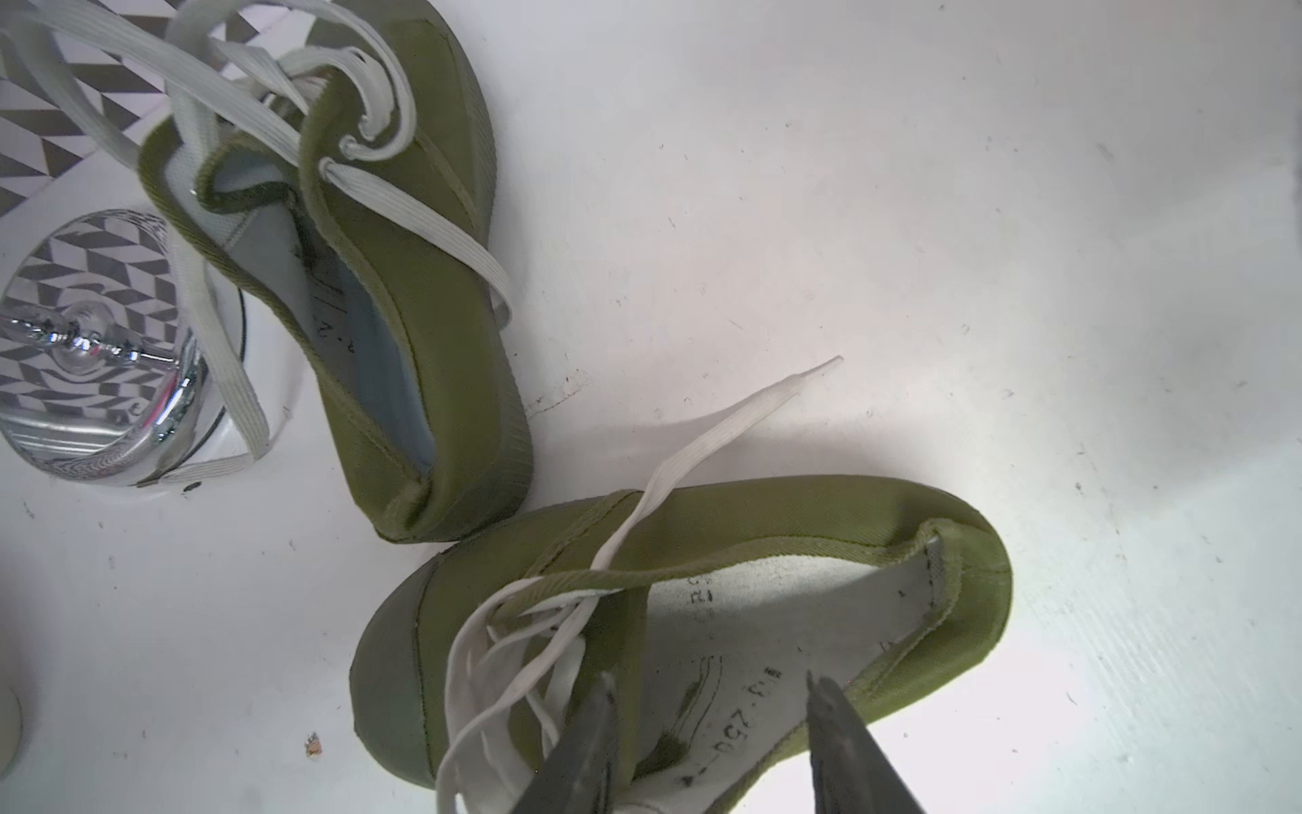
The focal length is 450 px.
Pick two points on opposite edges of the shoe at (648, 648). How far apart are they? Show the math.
Real size ≈ 23.9 cm
Endpoints: (397, 775), (950, 496)
Apparent size = √((950 - 397)² + (775 - 496)²) = 619 px
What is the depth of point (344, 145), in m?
0.166
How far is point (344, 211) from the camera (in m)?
0.169
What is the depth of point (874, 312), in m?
0.210
